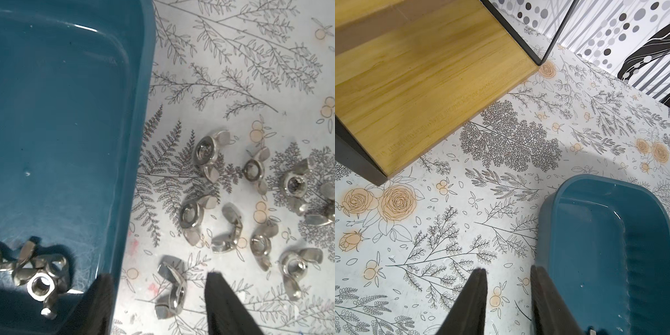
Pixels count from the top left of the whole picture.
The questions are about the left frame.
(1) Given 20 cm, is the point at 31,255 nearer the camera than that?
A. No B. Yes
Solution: B
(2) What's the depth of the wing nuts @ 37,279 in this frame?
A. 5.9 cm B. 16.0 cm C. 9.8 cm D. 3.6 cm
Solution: B
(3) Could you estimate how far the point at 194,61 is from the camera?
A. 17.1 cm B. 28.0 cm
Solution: A
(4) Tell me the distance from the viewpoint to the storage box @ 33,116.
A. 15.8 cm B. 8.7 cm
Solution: A
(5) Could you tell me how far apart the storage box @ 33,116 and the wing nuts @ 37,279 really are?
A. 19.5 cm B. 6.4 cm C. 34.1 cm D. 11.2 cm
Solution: D
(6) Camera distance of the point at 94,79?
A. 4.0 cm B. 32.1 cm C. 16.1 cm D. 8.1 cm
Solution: C
